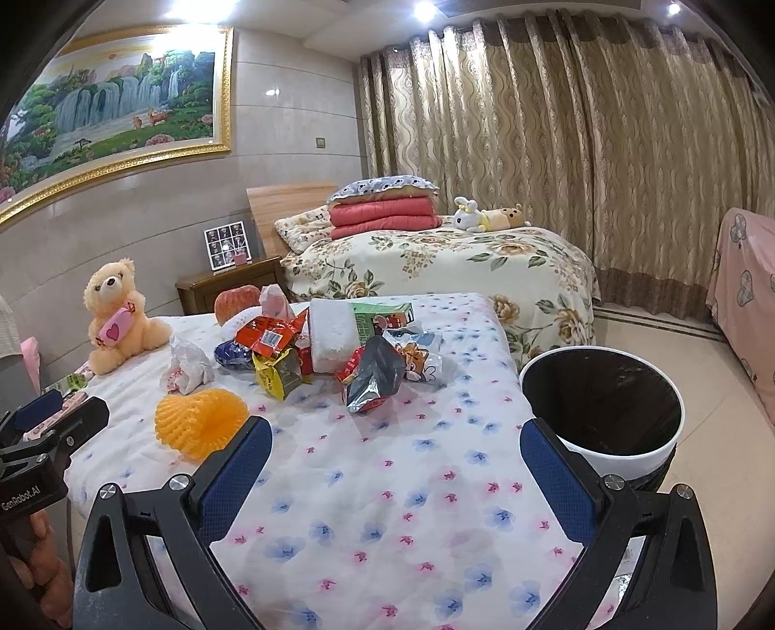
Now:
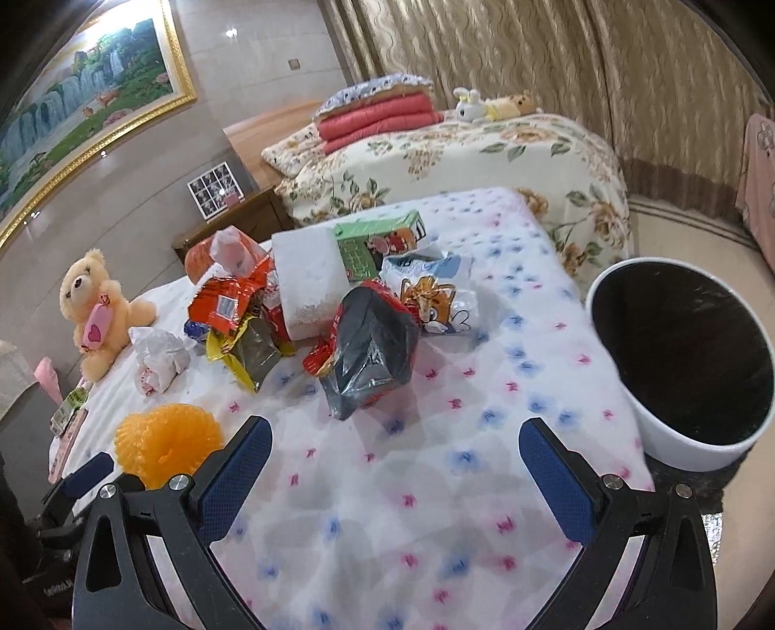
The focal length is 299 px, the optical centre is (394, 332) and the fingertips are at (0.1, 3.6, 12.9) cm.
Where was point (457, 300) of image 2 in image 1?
[429, 359]
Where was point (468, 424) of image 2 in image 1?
[428, 427]
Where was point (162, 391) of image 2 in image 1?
[187, 392]
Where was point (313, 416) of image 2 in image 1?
[325, 418]
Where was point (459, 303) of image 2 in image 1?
[430, 361]
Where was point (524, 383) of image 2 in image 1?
[466, 409]
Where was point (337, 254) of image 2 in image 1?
[353, 321]
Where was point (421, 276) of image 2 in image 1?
[408, 342]
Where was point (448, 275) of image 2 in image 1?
[425, 344]
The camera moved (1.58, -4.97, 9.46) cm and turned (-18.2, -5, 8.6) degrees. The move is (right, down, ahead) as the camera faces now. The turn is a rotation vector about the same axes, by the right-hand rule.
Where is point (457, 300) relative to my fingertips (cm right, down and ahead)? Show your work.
In image 1: (429, 359)
Lens distortion: small
With the camera's turn undone = (429, 359) rotated by (18.2, 5, -8.6) degrees = (454, 255)
Shift in y = 255 − 300 = -45 px
Pixels from centre = 255 − 332 = -77 px
Depth = (focal length × move down − pixels from centre × move ahead) ÷ shift = (299 × (-4.97) − (-77) × 9.46) ÷ (-45) = (-1486.03 − (-728.42)) ÷ (-45) = -757.61 ÷ (-45) = 16.8 cm
Right of the camera = (x − centre x) × depth ÷ focal length = (457 − 394) × 16.8 ÷ 299 = 3.5 cm
Down from the camera = (y − centre y) × depth ÷ focal length = (300 − 332) × 16.8 ÷ 299 = -1.8 cm
Offset = (right, down, depth) − fingertips = (3.5, -1.8, 16.8) − (0.1, 3.6, 12.9) = (3.4, -5.4, 3.9) cm
If I closed now, would that point be between the fingertips? no
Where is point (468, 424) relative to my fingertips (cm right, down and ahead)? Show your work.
In image 1: (428, 427)
Lens distortion: small
With the camera's turn undone = (428, 427) rotated by (18.2, 5, -8.6) degrees = (459, 322)
Shift in y = 322 − 424 = -102 px
Pixels from centre = 322 − 332 = -10 px
Depth = (focal length × move down − pixels from centre × move ahead) ÷ shift = (299 × (-4.97) − (-10) × 9.46) ÷ (-102) = (-1486.03 − (-94.6)) ÷ (-102) = -1391.43 ÷ (-102) = 13.6 cm
Right of the camera ≈ 3.6 cm
Down from the camera ≈ 4.5 cm
Offset = (right, down, depth) − fingertips = (3.6, 4.5, 13.6) − (0.1, 3.6, 12.9) = (3.5, 0.9, 0.7) cm
If I closed now, would that point be between the fingertips? maybe
